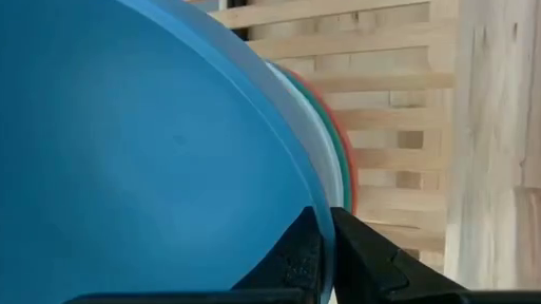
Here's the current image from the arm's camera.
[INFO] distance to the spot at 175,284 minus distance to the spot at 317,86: -4.6 inches
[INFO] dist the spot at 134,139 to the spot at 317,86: 6.5 inches
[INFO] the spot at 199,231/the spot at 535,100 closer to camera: the spot at 199,231
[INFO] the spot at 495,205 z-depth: 14.0 inches
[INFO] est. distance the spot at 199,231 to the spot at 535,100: 14.5 inches
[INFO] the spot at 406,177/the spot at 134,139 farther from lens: the spot at 406,177
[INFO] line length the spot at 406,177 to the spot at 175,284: 6.7 inches
